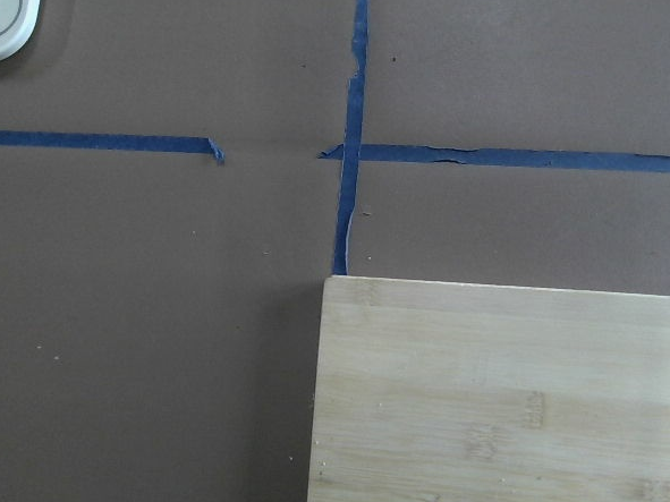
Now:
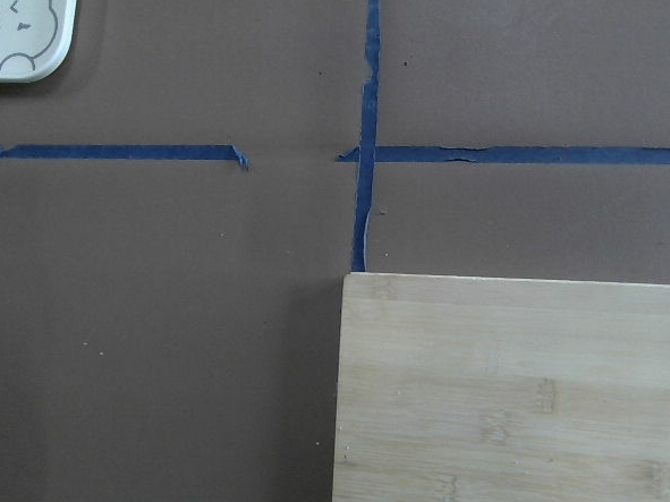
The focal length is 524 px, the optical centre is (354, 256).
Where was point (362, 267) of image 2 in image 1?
[343, 271]
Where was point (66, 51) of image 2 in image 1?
[30, 31]
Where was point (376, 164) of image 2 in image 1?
[361, 163]
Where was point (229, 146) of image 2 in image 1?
[204, 139]
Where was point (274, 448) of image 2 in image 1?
[244, 463]
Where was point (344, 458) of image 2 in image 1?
[319, 474]
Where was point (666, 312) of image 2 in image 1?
[658, 323]
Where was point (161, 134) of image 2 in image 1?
[131, 123]
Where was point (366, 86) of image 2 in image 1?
[352, 81]
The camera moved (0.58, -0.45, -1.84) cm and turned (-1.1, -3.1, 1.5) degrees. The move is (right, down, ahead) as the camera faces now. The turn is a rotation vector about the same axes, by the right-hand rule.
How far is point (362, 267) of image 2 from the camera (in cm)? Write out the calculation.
Same point in image 1: (343, 271)
Lens distortion: small
With the camera's turn undone = (343, 271) rotated by (1.1, 3.1, -1.5) degrees = (372, 261)
Disparity in x = 372 − 362 = 10 px
Pixels from centre = 372 − 354 = 18 px
Depth = (focal length × move right − pixels from centre × move ahead) / disparity = (524 × 0.58 − 18 × (-1.84)) / 10 = (303.92 − (-33.12)) / 10 = 337.04 / 10 = 33.7 cm
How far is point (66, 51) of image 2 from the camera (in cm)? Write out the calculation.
Same point in image 1: (30, 31)
Lens distortion: small
With the camera's turn undone = (30, 31) rotated by (1.1, 3.1, -1.5) degrees = (60, 34)
Disparity in y = 34 − 51 = -17 px
Pixels from centre = 34 − 256 = -222 px
Depth = (focal length × move down − pixels from centre × move ahead) / disparity = (524 × (-0.45) − (-222) × (-1.84)) / (-17) = (-235.8 − 408.48) / (-17) = -644.28 / (-17) = 37.9 cm
